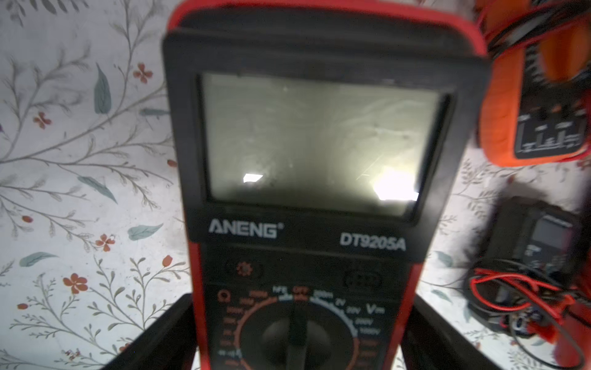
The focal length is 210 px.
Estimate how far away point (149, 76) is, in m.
0.17
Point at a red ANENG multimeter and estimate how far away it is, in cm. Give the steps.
Location: (307, 144)
Edges: (180, 185), (452, 185)
Size in the image = 452 − 180 = 272 px
Actual size ≈ 7.7 cm
Distance from the camera = focal length × actual size ÷ size in the image = 210 × 7.7 ÷ 272 = 5.9 cm
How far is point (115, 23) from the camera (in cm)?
15.9
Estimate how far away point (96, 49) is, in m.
0.16
